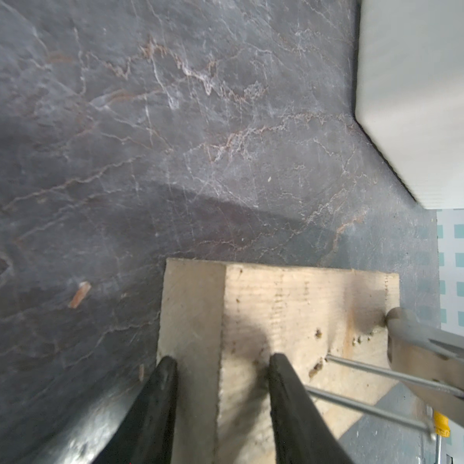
- the toolbox at column 448, row 101 in-plane gripper correction (inches; positive means right and down): [7, -3]
- the block at column 288, row 296 lateral side vs the fingertips: right
- gripper advance needed to reach the toolbox at column 448, row 101 (inches): 6
